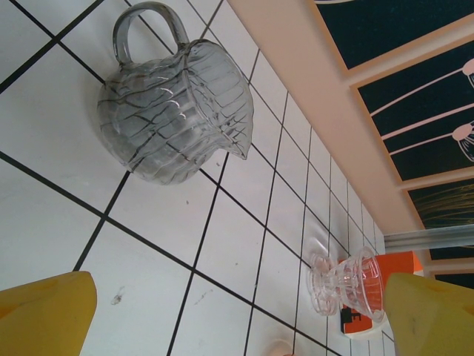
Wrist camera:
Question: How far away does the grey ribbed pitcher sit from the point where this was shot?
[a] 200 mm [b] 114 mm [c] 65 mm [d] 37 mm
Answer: a

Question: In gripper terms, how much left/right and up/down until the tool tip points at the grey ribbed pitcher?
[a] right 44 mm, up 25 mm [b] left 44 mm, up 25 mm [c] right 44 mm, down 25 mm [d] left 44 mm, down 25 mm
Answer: b

